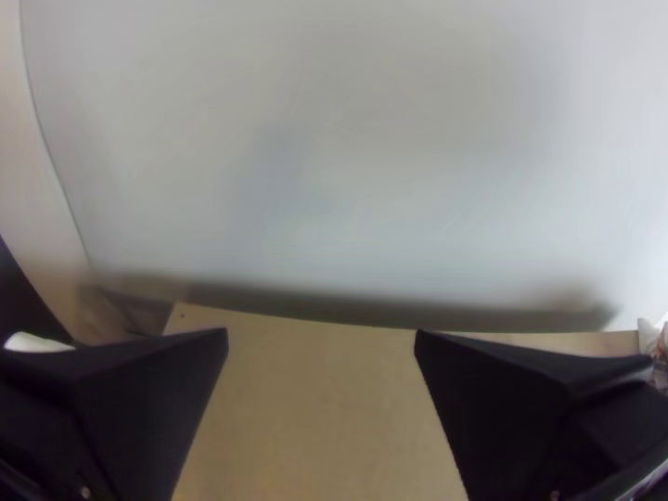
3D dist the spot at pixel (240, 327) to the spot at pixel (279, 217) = 0.198 meters
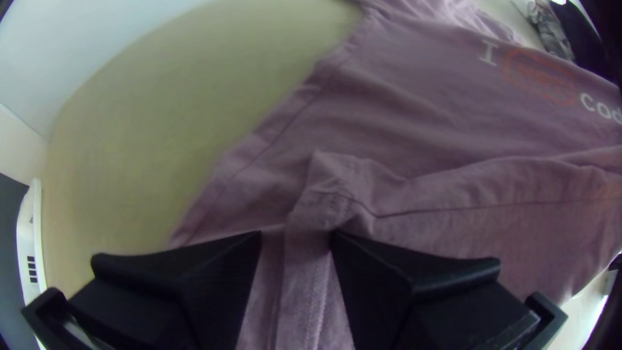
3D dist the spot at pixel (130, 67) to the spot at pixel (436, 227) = 0.357 meters
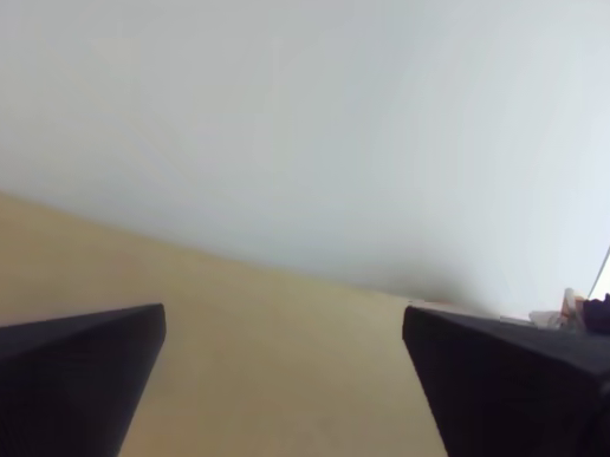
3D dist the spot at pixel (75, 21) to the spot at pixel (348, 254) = 0.637 meters
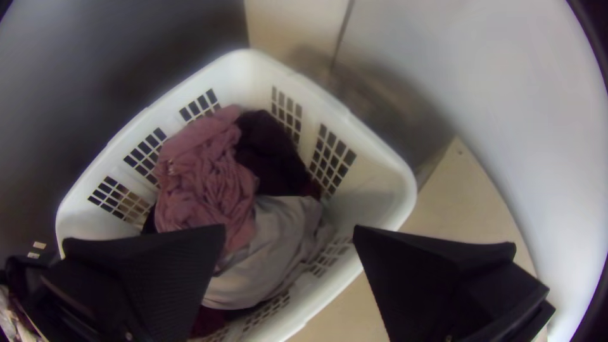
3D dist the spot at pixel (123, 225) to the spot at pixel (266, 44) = 0.890 meters
